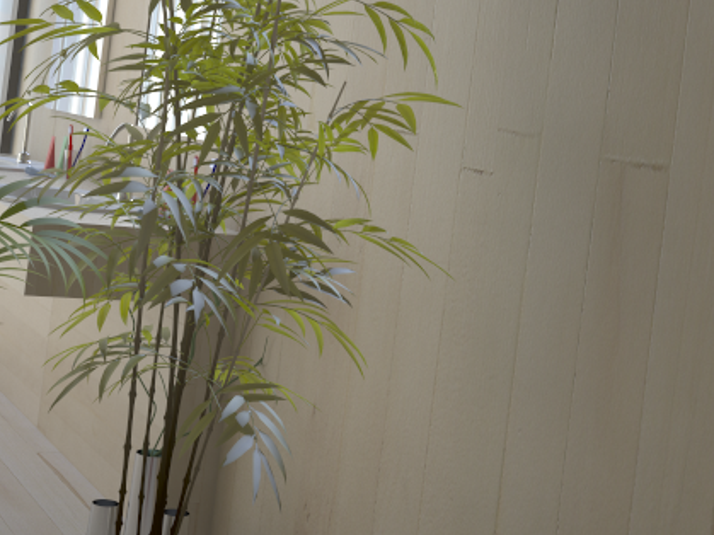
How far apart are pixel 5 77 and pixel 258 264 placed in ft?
12.3

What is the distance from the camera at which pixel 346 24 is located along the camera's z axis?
130 inches

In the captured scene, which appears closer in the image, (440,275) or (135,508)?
(440,275)

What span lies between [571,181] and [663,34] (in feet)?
1.05

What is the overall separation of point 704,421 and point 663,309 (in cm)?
18

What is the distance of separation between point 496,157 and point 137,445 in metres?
1.63

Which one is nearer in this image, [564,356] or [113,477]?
[564,356]

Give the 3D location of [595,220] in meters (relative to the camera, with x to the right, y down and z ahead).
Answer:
(0.38, -0.08, 2.43)

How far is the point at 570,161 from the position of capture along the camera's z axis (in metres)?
2.50

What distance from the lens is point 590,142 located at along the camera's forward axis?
2.45 m

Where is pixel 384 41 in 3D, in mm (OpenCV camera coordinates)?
(43, -357, 2368)

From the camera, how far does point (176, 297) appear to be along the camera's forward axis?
2.49m

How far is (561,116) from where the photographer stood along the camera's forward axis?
2.53m

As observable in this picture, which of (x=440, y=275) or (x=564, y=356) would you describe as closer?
(x=564, y=356)

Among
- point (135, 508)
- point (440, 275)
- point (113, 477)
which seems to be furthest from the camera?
point (113, 477)

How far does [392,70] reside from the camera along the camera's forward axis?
3100 mm

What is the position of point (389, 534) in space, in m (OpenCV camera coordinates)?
(0.06, 0.51, 3.00)

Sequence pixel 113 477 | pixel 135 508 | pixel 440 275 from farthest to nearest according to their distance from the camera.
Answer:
pixel 113 477 > pixel 135 508 > pixel 440 275

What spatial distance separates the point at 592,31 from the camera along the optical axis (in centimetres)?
246

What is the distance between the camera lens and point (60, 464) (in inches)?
176

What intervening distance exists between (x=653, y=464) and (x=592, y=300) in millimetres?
290

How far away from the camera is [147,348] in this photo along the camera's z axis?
2.51 meters

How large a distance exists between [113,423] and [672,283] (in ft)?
7.40
